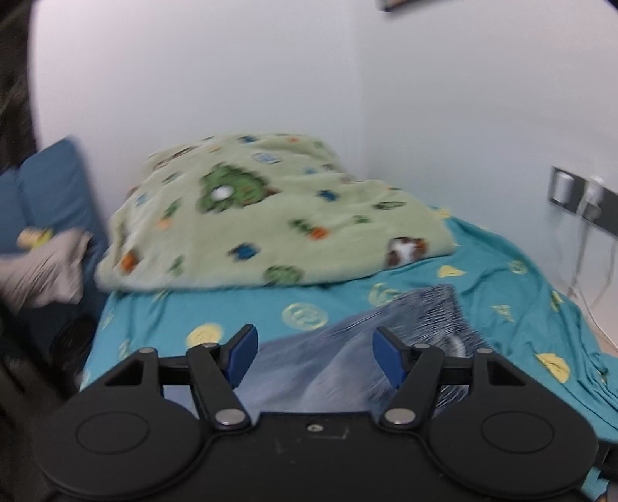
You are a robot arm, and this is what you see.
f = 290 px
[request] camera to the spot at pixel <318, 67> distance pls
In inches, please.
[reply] Roughly 40.2 in.
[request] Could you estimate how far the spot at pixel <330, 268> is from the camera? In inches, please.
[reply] Roughly 23.0 in.
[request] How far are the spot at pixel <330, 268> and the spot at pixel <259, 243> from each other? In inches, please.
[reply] Roughly 6.3 in.
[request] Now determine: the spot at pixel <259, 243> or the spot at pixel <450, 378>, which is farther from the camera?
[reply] The spot at pixel <259, 243>.
